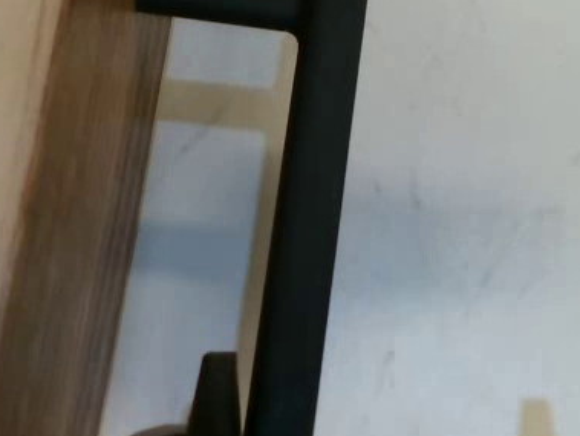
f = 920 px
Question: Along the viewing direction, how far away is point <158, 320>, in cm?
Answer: 26.8 cm

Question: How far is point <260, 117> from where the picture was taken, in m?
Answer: 0.285 m

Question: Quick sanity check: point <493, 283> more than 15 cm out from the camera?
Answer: yep

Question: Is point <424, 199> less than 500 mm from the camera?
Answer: yep

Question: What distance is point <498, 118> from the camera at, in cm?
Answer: 28.5 cm

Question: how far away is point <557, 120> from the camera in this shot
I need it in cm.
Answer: 28.5 cm

